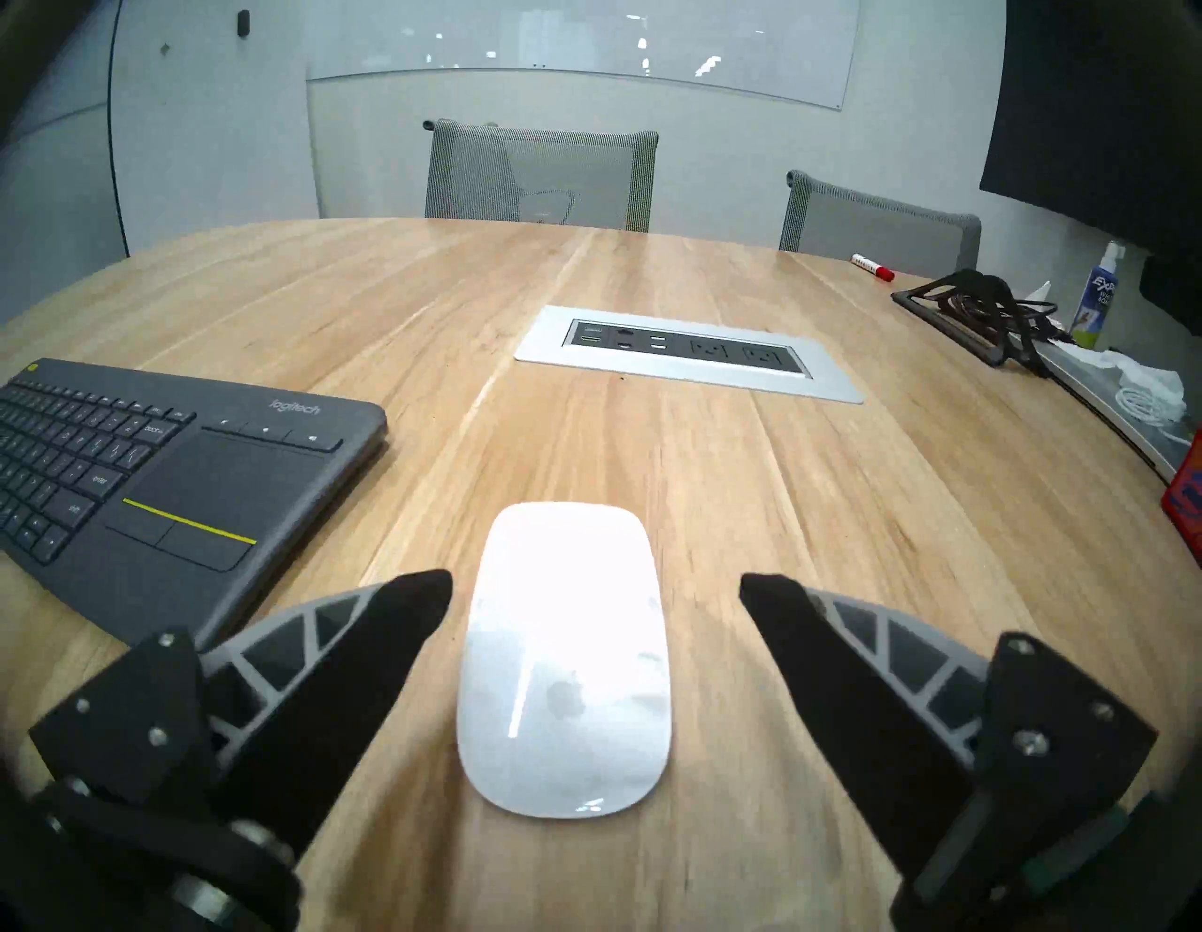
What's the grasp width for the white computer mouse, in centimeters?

It measures about 6.1 centimeters.

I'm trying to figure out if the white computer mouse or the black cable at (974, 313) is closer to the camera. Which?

It's the white computer mouse.

